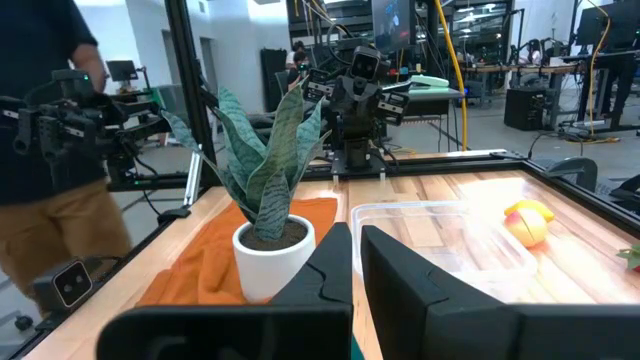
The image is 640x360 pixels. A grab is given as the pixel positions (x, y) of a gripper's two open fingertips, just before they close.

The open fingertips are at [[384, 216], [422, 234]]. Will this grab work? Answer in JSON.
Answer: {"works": true}

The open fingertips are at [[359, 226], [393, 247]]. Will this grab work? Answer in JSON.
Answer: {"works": false, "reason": "off_balance"}

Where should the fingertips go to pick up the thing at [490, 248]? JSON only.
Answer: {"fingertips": [[472, 255], [544, 275]]}

